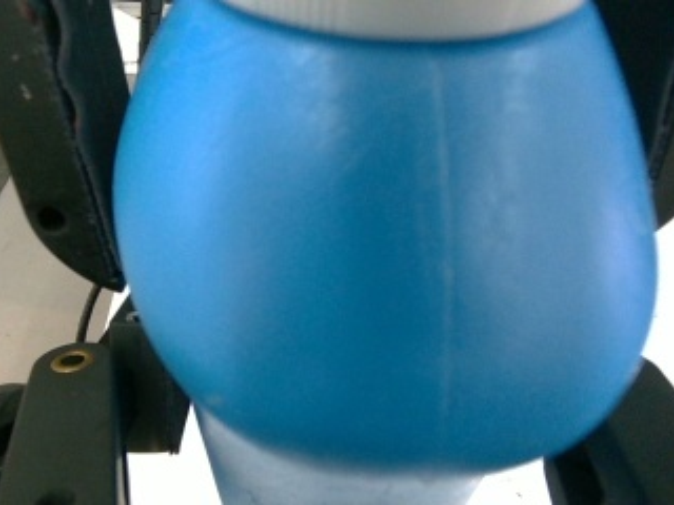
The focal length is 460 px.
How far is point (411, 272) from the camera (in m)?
0.05
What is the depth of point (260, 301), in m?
0.05
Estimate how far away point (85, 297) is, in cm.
112.2
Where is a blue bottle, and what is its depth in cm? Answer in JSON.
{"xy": [384, 215], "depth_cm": 4.9}
